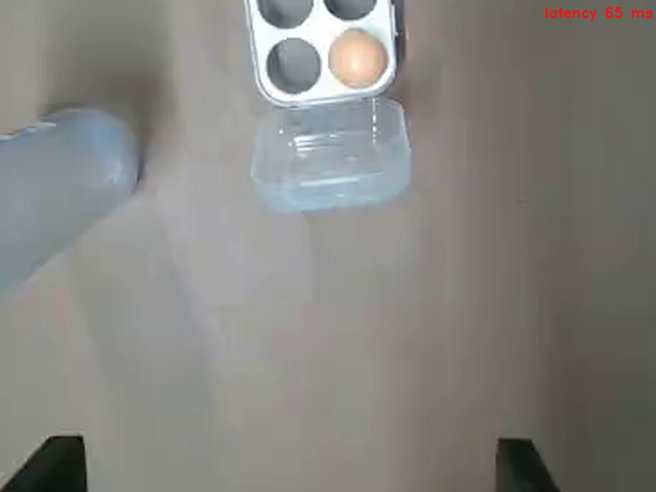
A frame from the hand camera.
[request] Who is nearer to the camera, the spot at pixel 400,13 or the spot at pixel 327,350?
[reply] The spot at pixel 400,13 is the nearer one.
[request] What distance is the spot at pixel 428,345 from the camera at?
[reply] The depth is 59.3 centimetres.
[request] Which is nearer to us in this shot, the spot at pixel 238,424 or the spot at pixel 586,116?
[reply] The spot at pixel 586,116 is nearer.
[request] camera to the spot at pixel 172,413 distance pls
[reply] Estimated at 62.1 centimetres.
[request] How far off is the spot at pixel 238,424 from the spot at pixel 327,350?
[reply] My estimate is 10.6 centimetres.
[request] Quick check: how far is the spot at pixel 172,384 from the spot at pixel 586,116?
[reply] My estimate is 40.9 centimetres.
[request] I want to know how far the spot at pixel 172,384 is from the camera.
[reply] Looks like 61.3 centimetres.
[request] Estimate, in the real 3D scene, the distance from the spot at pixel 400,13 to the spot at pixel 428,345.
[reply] Around 27.0 centimetres, point to point.
